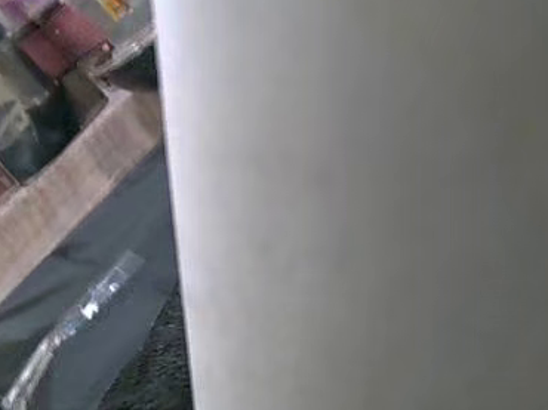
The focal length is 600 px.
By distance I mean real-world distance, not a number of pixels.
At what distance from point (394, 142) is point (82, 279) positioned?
1.906ft

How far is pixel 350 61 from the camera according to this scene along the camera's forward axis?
0.146ft

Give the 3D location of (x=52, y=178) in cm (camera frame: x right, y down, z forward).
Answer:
(-42.4, -5.1, 117.1)

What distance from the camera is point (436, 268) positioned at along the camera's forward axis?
0.046 metres

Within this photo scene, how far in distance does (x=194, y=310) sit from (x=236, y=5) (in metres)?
0.030

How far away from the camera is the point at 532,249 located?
45 millimetres

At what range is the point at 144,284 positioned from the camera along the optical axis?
0.490 metres

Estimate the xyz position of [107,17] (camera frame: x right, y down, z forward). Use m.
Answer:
(-0.287, -0.325, 1.061)

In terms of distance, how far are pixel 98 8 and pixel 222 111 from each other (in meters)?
1.097

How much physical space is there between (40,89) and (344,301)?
1276mm

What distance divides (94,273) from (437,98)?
0.572 metres

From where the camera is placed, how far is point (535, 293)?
1.81 inches

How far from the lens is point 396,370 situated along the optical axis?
0.050 m

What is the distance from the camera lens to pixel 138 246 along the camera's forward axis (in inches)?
22.03

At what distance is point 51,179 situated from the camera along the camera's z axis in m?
1.171

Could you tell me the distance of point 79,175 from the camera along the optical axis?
3.931 ft

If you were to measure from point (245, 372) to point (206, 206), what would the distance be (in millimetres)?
16

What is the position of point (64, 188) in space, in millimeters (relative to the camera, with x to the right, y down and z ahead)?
(-406, -31, 1183)
